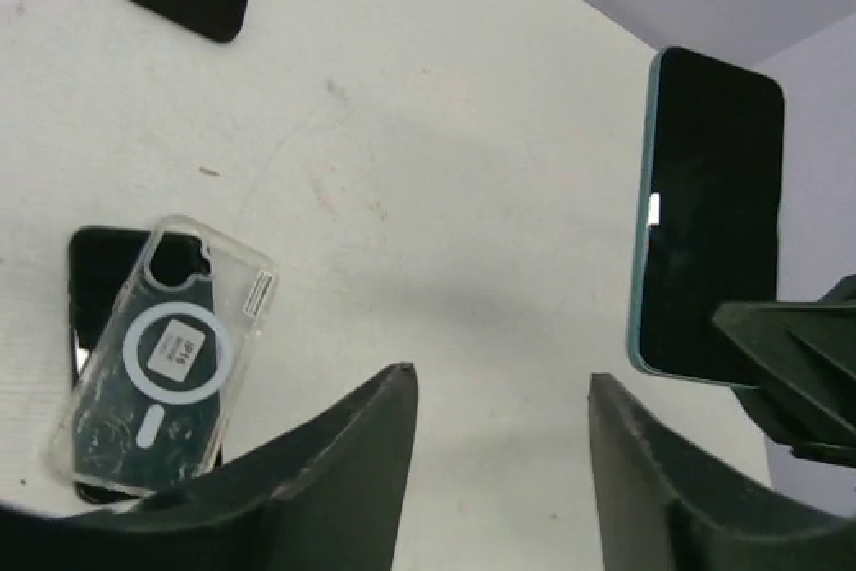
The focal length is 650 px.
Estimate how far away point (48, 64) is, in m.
0.355
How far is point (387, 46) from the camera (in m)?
0.538
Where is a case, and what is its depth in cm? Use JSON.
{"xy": [143, 420], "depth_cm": 33.9}
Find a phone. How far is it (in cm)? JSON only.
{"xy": [712, 166], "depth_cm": 28.5}
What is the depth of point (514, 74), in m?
0.652
